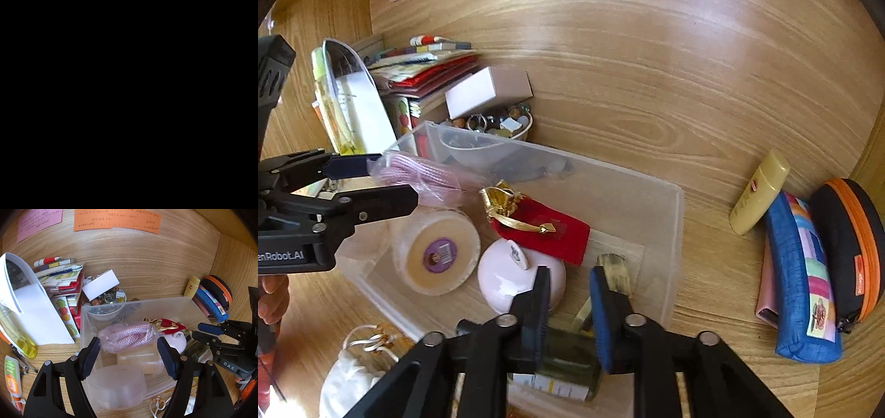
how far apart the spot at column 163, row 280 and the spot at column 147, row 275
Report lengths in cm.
6.7 cm
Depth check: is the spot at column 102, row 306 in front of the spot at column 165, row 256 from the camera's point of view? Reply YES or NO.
YES
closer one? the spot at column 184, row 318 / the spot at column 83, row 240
the spot at column 83, row 240
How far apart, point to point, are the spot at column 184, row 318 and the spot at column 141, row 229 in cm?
26.7 cm
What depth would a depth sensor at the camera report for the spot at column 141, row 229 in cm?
17.3 cm
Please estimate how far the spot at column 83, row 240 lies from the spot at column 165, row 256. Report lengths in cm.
22.3 cm
